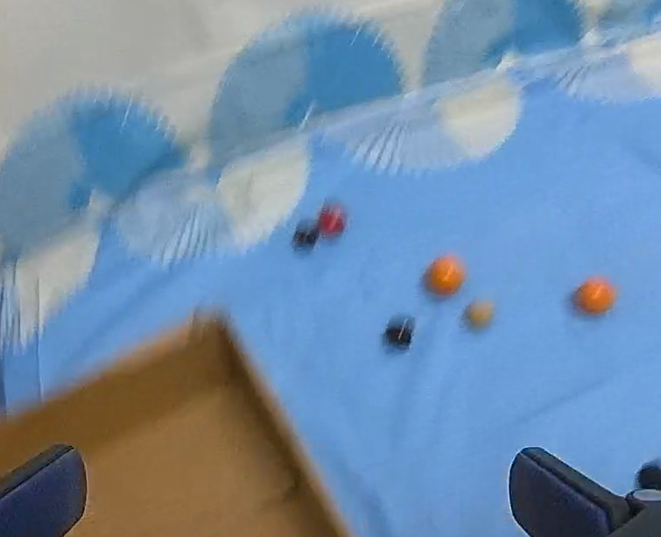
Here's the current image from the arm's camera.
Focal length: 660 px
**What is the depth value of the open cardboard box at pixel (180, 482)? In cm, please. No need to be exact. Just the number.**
56

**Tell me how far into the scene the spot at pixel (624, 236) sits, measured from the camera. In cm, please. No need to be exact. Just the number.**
67

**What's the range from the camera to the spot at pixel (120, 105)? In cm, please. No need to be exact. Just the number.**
74

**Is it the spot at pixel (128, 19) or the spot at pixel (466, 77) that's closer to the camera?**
spot at pixel (128, 19)

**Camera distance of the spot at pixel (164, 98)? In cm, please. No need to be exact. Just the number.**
76

